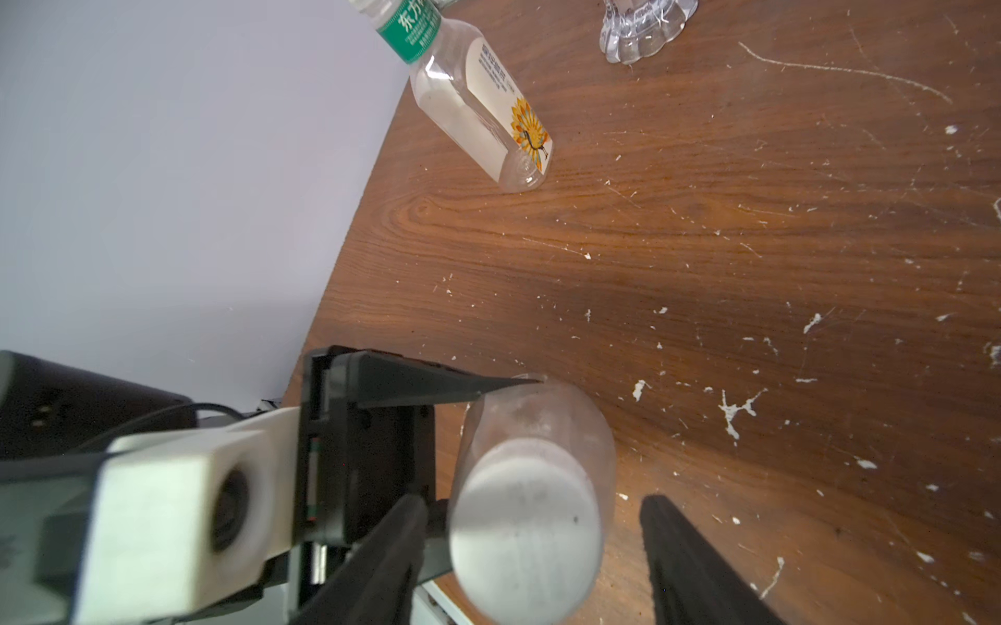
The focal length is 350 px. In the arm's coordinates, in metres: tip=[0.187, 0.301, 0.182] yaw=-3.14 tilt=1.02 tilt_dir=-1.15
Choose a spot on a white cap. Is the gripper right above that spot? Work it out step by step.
White cap: pixel (525, 536)
Going straight down, the gripper lands at: (520, 514)
Error right in the image ~ 0.006 m
Error up in the image ~ -0.003 m
Image right, in the arm's axes = (cos(yaw), sin(yaw)) = (cos(-3.14), sin(-3.14)) = (-1.000, -0.002)
Image up, in the arm's axes = (-sin(yaw), cos(yaw)) = (0.002, -1.000)
Move = error right * image right + error up * image up = 0.006 * (-1.000, -0.002) + (-0.003) * (0.002, -1.000) = (-0.006, 0.003) m
Goal = tip + move = (0.187, 0.301) + (-0.006, 0.003) = (0.181, 0.304) m
Length of the move = sqrt((-0.006)**2 + 0.003**2) = 0.007 m
Lined up (within 0.02 m)? 0.007 < 0.02, so yes
